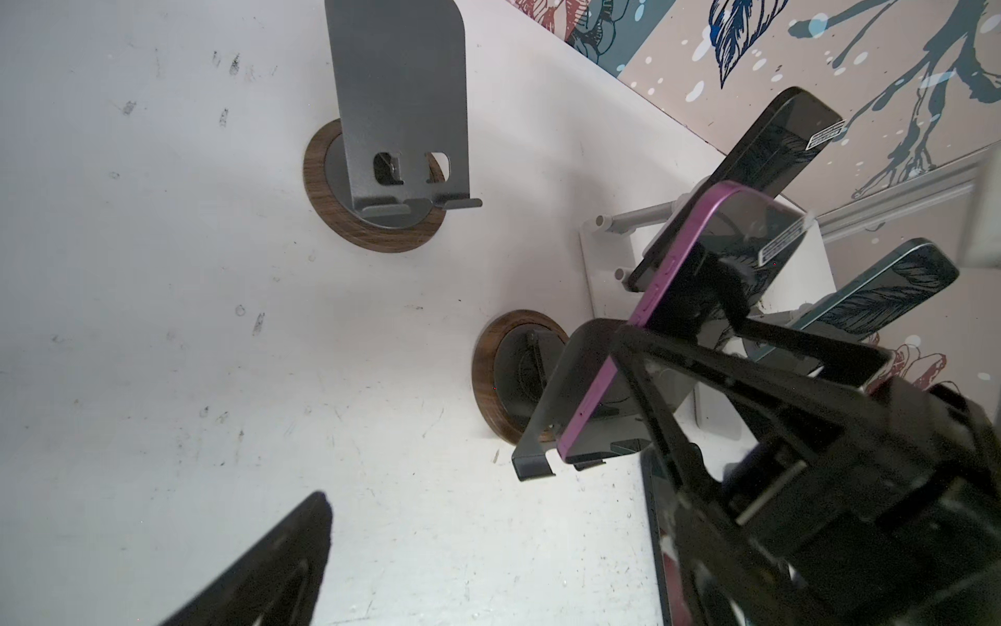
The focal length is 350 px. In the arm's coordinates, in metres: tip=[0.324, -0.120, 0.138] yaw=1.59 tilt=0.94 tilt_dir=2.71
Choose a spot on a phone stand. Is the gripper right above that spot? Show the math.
Phone stand: at (547, 390)
Where the gripper would land: (384, 473)
Offset right in the picture ≈ 0.066 m
Offset up in the picture ≈ 0.040 m
Picture right, in the arm's axes = (cos(yaw), sin(yaw)) = (cos(1.59), sin(1.59)) = (-0.019, 1.000)
Picture up, in the arm's axes = (-sin(yaw), cos(yaw)) = (-1.000, -0.019)
Move = offset right · picture right + offset up · picture up = 0.066 · (-0.019, 1.000) + 0.040 · (-1.000, -0.019) = (-0.041, 0.065) m
Goal = tip + move = (0.324, -0.120) + (-0.041, 0.065) = (0.283, -0.055) m
Length of the move = √((-0.041)² + 0.065²) = 0.077 m
Lined up (within 0.02 m)? 0.077 ≥ 0.02, so no
